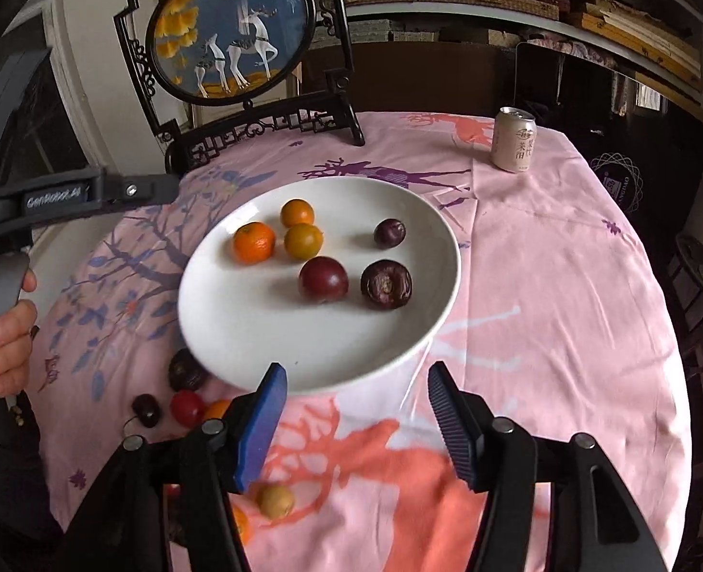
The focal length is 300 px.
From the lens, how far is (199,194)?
44.2 cm

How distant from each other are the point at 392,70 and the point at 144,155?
1.194 metres

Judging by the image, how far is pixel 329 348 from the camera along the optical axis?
0.730 feet

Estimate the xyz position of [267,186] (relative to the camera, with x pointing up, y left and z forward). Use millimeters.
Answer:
(145, 122, 401)

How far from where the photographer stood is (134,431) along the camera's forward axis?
19.1 centimetres

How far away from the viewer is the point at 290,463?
0.568 feet

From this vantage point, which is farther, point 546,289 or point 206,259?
point 206,259

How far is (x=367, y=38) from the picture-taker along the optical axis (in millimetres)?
873

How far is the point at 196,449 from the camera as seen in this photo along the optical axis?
6.3 cm

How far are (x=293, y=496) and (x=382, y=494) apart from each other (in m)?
0.059

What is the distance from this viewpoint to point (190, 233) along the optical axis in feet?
1.210

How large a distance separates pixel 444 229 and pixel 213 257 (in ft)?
0.763

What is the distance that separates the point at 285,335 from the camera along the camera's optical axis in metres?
0.235

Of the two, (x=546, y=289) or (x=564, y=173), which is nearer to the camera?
(x=546, y=289)

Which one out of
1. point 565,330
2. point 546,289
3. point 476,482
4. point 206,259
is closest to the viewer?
point 476,482

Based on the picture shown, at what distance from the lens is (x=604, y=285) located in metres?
0.215

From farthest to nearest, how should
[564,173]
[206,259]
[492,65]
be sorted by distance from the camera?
[492,65]
[564,173]
[206,259]

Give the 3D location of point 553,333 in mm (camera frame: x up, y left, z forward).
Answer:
(-39, -166, 200)

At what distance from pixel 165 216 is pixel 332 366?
1.366 ft

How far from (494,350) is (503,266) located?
9.1cm

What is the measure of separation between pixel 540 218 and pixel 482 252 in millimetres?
102

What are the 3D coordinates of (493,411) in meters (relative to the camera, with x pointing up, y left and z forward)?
(-0.086, -0.097, 0.174)

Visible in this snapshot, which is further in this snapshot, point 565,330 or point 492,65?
point 492,65
